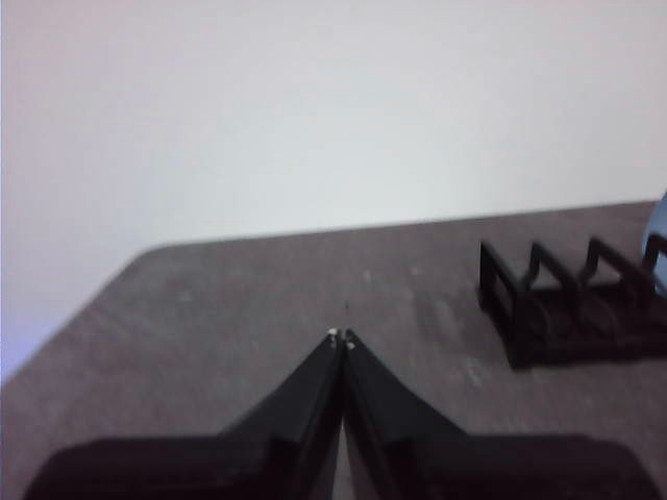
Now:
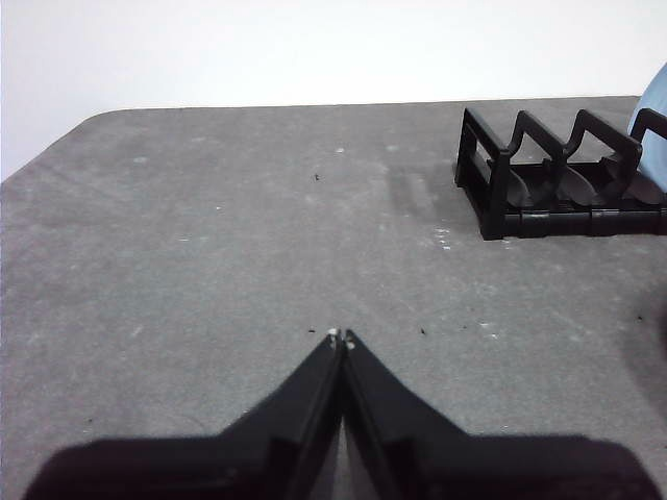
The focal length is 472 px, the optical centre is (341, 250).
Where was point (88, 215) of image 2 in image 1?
[138, 357]
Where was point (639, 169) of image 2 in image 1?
[658, 291]
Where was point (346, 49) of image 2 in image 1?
[368, 180]
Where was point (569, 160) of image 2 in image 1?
[588, 284]
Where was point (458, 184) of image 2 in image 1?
[482, 309]
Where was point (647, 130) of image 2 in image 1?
[660, 253]
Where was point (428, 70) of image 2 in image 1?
[446, 192]
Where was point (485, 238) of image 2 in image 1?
[513, 367]
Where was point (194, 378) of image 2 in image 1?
out of view
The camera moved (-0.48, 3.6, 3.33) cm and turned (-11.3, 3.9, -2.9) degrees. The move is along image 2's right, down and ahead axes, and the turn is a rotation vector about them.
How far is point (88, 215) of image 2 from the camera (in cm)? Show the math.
Same point in image 1: (138, 357)
Lens distortion: small
Without the rotation = (138, 357) rotated by (11.3, -3.9, 2.9) degrees = (101, 253)
Parallax in y = 253 - 215 = 38 px
Pixels from centre = 253 - 250 = 3 px
Depth = (focal length × move down - pixels from centre × move ahead) / parallax = (472 × 3.6 - 3 × 3.33) / 38 = (1699.2 - 9.99) / 38 = 1689.21 / 38 = 44.5 cm
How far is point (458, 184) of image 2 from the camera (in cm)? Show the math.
Same point in image 1: (482, 309)
Lens distortion: small
Without the rotation = (482, 309) rotated by (11.3, -3.9, 2.9) degrees = (446, 221)
Parallax in y = 221 - 184 = 37 px
Pixels from centre = 221 - 250 = -29 px
Depth = (focal length × move down - pixels from centre × move ahead) / parallax = (472 × 3.6 - (-29) × 3.33) / 37 = (1699.2 - (-96.57)) / 37 = 1795.77 / 37 = 48.5 cm
